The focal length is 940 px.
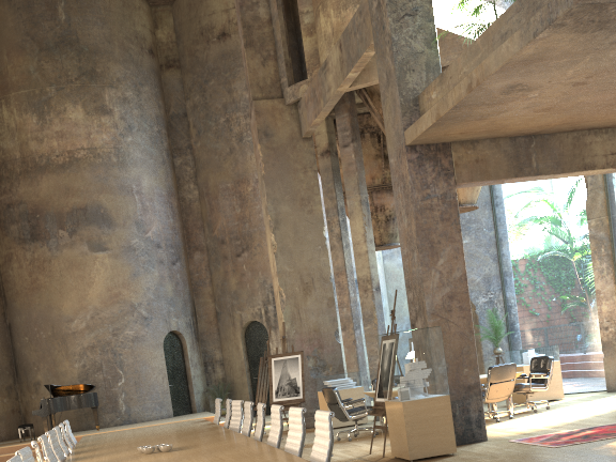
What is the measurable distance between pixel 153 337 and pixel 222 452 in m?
18.3

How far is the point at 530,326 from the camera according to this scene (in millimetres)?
35971

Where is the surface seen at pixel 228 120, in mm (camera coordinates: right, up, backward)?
(-2111, 2864, -26323)

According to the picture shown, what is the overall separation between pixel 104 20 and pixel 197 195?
4962 millimetres

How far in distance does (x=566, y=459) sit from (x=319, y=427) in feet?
14.0

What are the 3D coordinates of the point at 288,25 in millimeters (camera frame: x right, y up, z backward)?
(-393, 4173, -20864)

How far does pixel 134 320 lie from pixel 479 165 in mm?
14203

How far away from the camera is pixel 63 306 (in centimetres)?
2430

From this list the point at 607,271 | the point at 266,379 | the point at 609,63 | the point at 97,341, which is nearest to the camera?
the point at 609,63

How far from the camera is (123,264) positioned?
24.7 metres

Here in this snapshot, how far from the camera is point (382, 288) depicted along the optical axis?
1065 inches

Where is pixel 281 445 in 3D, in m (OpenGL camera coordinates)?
(-0.45, -3.54, -15.41)

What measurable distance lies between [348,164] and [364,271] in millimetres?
2045

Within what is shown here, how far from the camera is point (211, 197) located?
87.5ft

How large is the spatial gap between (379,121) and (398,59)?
16.7ft

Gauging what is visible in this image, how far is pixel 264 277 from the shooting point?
2560 centimetres

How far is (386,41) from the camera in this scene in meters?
12.6

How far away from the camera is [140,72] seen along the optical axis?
26329mm

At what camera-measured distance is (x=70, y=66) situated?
2516cm

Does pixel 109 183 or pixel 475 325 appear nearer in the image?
pixel 475 325

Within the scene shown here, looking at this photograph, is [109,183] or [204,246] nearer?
[109,183]

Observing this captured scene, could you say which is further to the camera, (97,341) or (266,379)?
(97,341)

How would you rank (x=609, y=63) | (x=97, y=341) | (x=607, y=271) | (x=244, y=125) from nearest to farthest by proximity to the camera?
(x=609, y=63)
(x=607, y=271)
(x=97, y=341)
(x=244, y=125)
